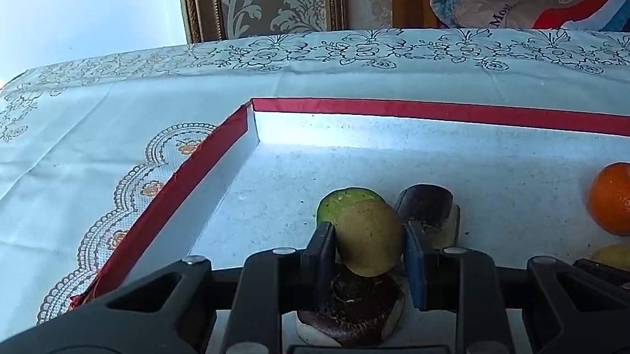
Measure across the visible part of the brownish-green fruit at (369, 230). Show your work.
Real size: about 2.9 cm
Edges: (369, 199), (369, 276)
Size in the image = 276 - 199 = 77 px
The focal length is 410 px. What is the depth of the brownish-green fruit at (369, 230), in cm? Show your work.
Depth = focal length * real size / size in the image = 410 * 2.9 / 77 = 15.4 cm
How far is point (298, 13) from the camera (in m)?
0.916
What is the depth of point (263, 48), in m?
0.491
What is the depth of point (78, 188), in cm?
24.6
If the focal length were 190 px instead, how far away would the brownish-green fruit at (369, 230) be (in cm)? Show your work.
Depth = focal length * real size / size in the image = 190 * 2.9 / 77 = 7.2 cm
